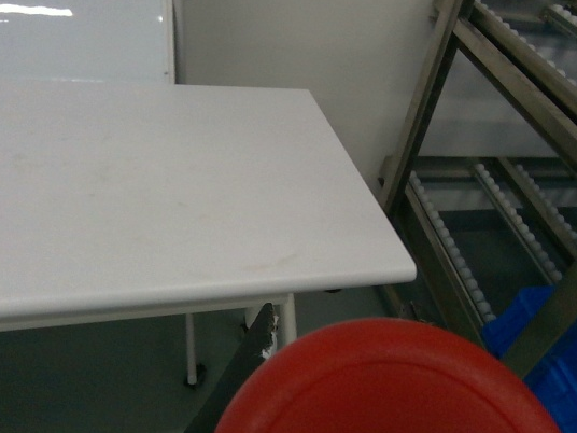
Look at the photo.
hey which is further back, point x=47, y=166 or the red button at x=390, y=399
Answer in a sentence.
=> In terms of distance to the camera, between point x=47, y=166 and the red button at x=390, y=399 the larger belongs to point x=47, y=166.
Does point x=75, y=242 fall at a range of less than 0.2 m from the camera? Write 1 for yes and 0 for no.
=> 0
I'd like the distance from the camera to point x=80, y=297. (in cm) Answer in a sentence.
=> The range from the camera to point x=80, y=297 is 41.1 cm.
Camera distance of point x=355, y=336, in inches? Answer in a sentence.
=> Point x=355, y=336 appears at a camera distance of 2.8 in.
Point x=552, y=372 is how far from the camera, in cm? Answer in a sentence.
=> The z-distance from the camera to point x=552, y=372 is 81.7 cm.
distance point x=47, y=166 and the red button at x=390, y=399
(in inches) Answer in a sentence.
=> The distance from point x=47, y=166 to the red button at x=390, y=399 is 23.3 in.
